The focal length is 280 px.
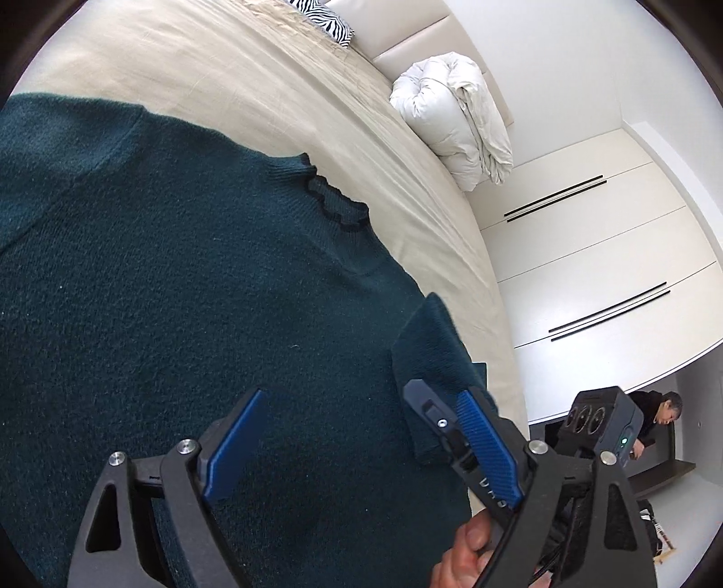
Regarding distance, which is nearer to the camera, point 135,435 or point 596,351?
point 135,435

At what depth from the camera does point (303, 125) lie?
0.280 meters

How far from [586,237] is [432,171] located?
1458 mm

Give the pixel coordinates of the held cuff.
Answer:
(433, 344)

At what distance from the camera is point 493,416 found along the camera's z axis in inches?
3.57

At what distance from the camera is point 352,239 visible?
273mm

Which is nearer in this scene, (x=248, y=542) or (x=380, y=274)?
(x=248, y=542)

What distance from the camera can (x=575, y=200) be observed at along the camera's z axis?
4.985 feet

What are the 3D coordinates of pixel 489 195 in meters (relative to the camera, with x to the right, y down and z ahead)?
(1.114, -1.029, 2.080)

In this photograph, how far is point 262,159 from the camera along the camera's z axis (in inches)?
7.95

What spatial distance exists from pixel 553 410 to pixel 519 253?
1.133m

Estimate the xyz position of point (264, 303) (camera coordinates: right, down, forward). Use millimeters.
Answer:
(-60, -7, 167)

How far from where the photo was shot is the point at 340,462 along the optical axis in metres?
0.170

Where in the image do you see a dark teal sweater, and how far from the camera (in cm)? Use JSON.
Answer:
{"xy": [180, 294], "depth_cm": 12.3}

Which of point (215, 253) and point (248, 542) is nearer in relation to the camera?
point (248, 542)

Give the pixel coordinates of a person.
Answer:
(659, 416)

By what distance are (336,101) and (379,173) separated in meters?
0.181

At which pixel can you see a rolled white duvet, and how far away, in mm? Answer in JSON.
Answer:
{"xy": [456, 118], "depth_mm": 900}

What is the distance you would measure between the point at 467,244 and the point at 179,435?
868 mm

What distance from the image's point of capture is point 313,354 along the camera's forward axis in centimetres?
18.7

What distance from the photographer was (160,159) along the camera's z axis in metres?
0.122
